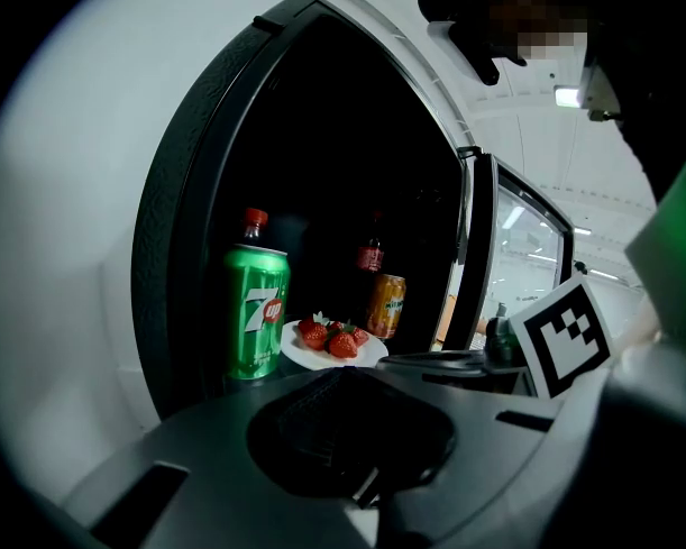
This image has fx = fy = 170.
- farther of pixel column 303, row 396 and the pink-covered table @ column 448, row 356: not found
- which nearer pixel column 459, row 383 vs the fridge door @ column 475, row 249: pixel column 459, row 383
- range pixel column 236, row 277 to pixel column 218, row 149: 0.079m
